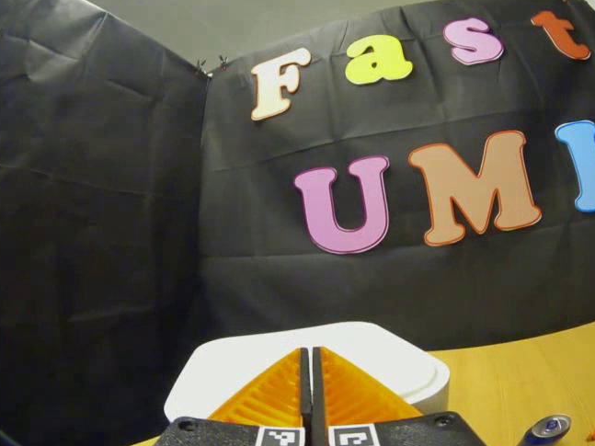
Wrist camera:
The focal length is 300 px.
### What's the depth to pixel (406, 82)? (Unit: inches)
28.5

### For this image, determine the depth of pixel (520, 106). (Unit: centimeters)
55.2

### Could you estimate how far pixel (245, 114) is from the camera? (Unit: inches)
39.6

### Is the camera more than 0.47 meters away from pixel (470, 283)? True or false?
true

